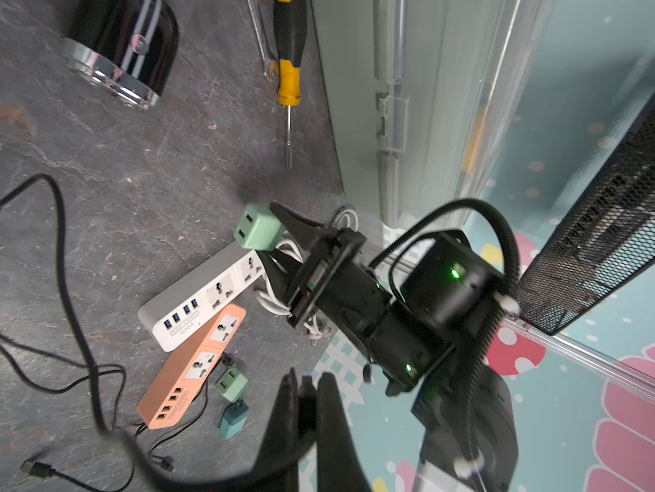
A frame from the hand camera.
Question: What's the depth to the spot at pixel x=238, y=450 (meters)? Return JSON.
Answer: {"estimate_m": 0.595}

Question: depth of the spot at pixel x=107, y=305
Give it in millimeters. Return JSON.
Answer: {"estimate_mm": 241}

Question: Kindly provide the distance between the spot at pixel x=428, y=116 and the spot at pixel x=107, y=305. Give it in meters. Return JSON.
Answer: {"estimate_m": 0.384}

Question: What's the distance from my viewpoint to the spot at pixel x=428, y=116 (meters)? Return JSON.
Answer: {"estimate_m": 0.325}

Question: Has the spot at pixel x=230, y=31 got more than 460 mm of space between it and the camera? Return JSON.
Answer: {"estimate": false}

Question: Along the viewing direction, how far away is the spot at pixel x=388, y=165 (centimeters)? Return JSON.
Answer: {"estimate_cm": 38.1}

